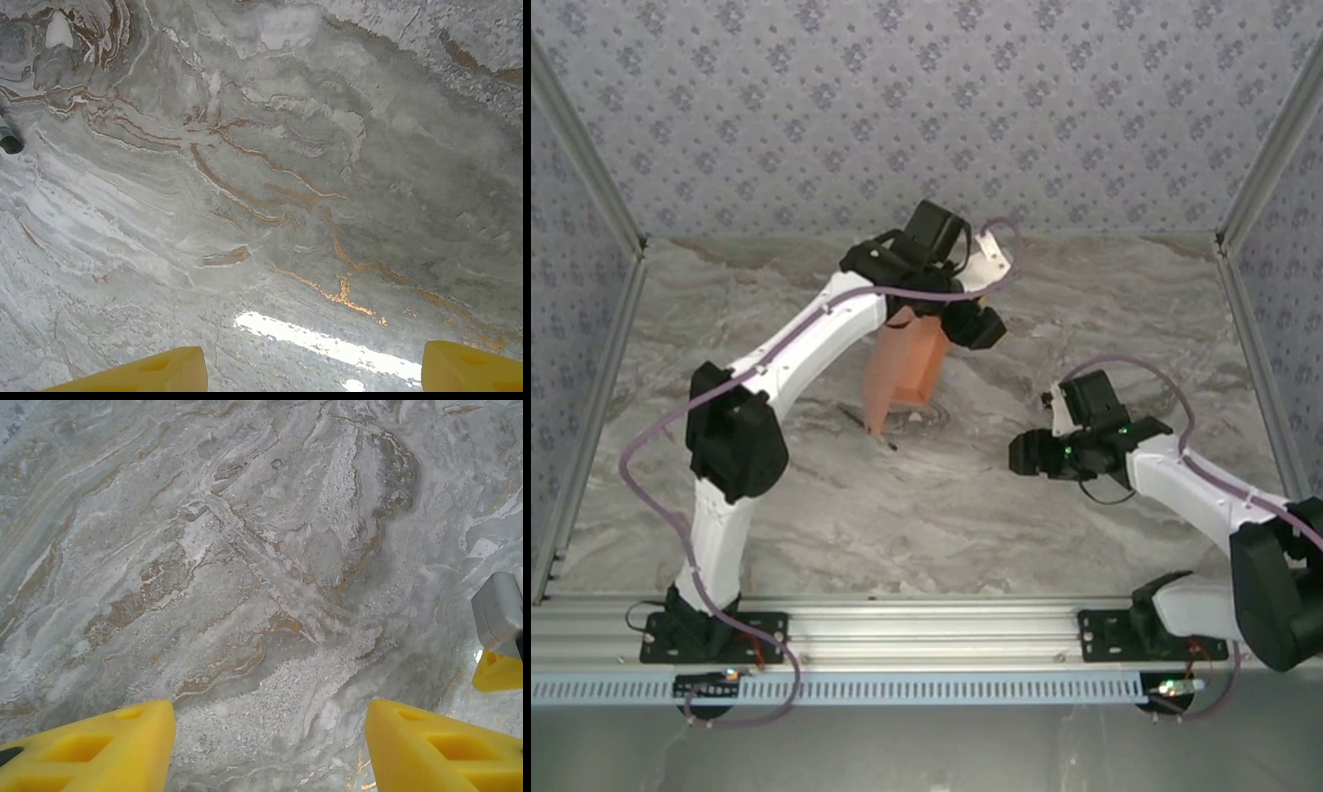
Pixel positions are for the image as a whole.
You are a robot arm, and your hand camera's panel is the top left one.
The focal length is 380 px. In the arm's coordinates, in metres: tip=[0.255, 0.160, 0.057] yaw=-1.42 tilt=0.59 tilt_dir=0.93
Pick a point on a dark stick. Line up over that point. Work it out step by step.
Dark stick: at (8, 137)
Spot straight below the gripper: (366, 313)
Gap right in the image ≈ -0.202 m
Gap up in the image ≈ 0.080 m
Image right, in the arm's axes = (cos(yaw), sin(yaw)) = (cos(-1.42), sin(-1.42)) = (0.150, -0.989)
Image up, in the arm's axes = (-sin(yaw), cos(yaw)) = (0.989, 0.150)
Move = gap right × image right + gap up × image up = -0.202 × (0.150, -0.989) + 0.080 × (0.989, 0.150) = (0.049, 0.212) m
Target = tip + move = (0.255, 0.160) + (0.049, 0.212) = (0.304, 0.372) m
Distance to move = √(0.049² + 0.212²) = 0.218 m
Lined up already (within 0.02 m)? 0.218 ≥ 0.02, so no
